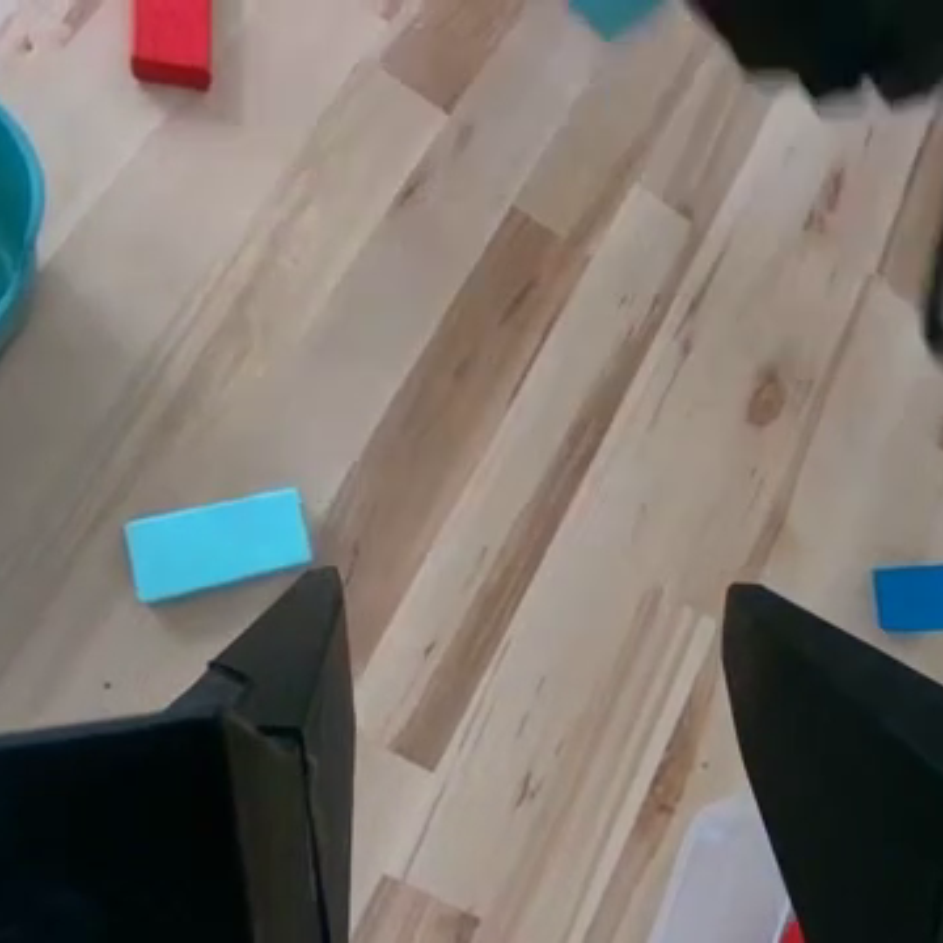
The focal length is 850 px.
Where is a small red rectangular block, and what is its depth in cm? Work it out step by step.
Position in the image: (174, 56)
Endpoints: (134, 45), (210, 45)
Size in the image = 210 − 134 = 76 px
Real size ≈ 2.8 cm
Depth = focal length × real size / size in the image = 850 × 2.8 / 76 = 31.3 cm
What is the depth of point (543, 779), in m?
0.35
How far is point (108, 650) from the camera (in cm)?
30.2
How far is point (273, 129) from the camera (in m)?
0.35
